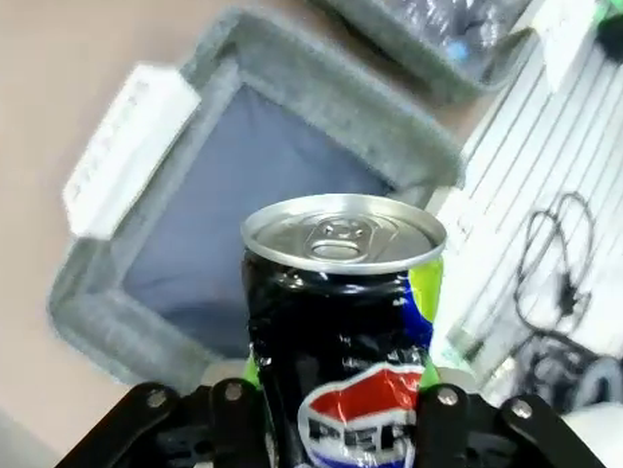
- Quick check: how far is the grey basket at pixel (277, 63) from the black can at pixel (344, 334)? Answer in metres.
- The distance is about 0.325 metres.
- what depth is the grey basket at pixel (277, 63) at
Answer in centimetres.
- I'd estimate 38.6 centimetres.
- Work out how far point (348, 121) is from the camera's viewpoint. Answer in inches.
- That's 16.3 inches.
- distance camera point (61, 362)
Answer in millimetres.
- Depth: 400 millimetres.
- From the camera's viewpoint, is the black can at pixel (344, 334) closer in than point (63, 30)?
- yes
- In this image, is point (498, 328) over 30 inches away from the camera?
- no
